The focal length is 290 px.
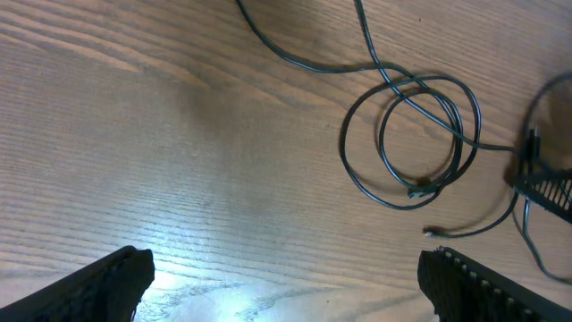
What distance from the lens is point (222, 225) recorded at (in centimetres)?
27.9

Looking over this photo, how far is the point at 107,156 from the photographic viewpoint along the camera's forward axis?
252mm

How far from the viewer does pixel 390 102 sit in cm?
32.2

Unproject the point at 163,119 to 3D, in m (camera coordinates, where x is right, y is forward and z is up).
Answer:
(-0.113, 0.263, 0.038)

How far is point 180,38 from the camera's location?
264mm

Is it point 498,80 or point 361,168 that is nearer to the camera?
point 361,168

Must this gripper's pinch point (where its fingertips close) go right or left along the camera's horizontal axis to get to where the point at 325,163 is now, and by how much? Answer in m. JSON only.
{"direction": "right", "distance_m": 0.040}

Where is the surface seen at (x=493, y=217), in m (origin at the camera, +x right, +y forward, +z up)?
(0.261, 0.366, -0.072)

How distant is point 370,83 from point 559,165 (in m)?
0.305

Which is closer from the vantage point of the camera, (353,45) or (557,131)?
(353,45)

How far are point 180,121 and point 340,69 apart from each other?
0.552ft

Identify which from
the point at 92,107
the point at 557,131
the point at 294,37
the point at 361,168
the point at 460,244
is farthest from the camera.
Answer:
the point at 557,131

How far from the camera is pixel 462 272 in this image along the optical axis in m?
0.077

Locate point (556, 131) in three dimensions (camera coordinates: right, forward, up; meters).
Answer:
(0.362, 0.388, 0.041)

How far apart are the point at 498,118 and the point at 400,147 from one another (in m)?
0.147

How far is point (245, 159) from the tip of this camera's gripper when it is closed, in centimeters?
19.5

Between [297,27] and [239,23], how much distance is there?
0.188 feet

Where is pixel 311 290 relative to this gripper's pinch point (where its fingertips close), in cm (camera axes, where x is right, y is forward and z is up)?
(2.5, 21.0, -10.2)

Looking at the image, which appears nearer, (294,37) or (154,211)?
(154,211)

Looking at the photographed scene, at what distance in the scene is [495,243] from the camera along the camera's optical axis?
1.207 feet

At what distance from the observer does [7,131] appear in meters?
0.233

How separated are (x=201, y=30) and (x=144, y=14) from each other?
0.164 feet

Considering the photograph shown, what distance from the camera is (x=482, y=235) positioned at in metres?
0.362

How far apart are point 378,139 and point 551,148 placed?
265mm

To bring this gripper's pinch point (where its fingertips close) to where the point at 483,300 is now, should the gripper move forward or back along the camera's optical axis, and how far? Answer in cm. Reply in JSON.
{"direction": "back", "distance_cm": 2.6}

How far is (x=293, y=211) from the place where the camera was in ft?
0.976

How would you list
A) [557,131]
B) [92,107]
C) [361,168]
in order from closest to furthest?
[92,107] < [361,168] < [557,131]
